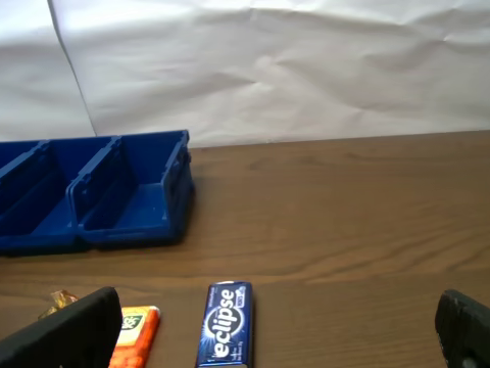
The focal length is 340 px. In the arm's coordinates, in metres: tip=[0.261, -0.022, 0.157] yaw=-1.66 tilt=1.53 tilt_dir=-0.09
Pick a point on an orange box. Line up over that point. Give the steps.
Orange box: pixel (136, 327)
Spot straight below the gripper: below the image
Error right in the image ≈ -0.127 m
Error up in the image ≈ 0.101 m
Image right, in the arm's axes = (cos(yaw), sin(yaw)) = (cos(-1.66), sin(-1.66)) = (-0.089, -0.996)
Image up, in the arm's axes = (-sin(yaw), cos(yaw)) = (0.996, -0.089)
Move = error right × image right + error up × image up = -0.127 × (-0.089, -0.996) + 0.101 × (0.996, -0.089) = (0.112, 0.118) m
New position = tip + move = (0.261, -0.022) + (0.112, 0.118) = (0.373, 0.096) m
Distance to move = √(0.112² + 0.118²) = 0.163 m
Lined up already (within 0.02 m)? 0.163 ≥ 0.02, so no
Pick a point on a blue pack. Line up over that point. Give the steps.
Blue pack: pixel (224, 326)
Spot straight below the gripper: below the image
Error right in the image ≈ -0.054 m
Error up in the image ≈ 0.096 m
Image right, in the arm's axes = (cos(yaw), sin(yaw)) = (cos(-1.66), sin(-1.66)) = (-0.089, -0.996)
Image up, in the arm's axes = (-sin(yaw), cos(yaw)) = (0.996, -0.089)
Move = error right × image right + error up × image up = -0.054 × (-0.089, -0.996) + 0.096 × (0.996, -0.089) = (0.100, 0.045) m
New position = tip + move = (0.261, -0.022) + (0.100, 0.045) = (0.361, 0.023) m
Distance to move = √(0.100² + 0.045²) = 0.110 m
Lined up already (within 0.02 m)? 0.110 ≥ 0.02, so no
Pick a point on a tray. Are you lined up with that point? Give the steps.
Tray: pixel (78, 194)
Spot straight below the gripper: below the image
Error right in the image ≈ -0.225 m
Error up in the image ≈ 0.226 m
Image right, in the arm's axes = (cos(yaw), sin(yaw)) = (cos(-1.66), sin(-1.66)) = (-0.089, -0.996)
Image up, in the arm's axes = (-sin(yaw), cos(yaw)) = (0.996, -0.089)
Move = error right × image right + error up × image up = -0.225 × (-0.089, -0.996) + 0.226 × (0.996, -0.089) = (0.245, 0.204) m
New position = tip + move = (0.261, -0.022) + (0.245, 0.204) = (0.506, 0.182) m
Distance to move = √(0.245² + 0.204²) = 0.319 m
Lined up (within 0.02 m)? 0.319 ≥ 0.02, so no
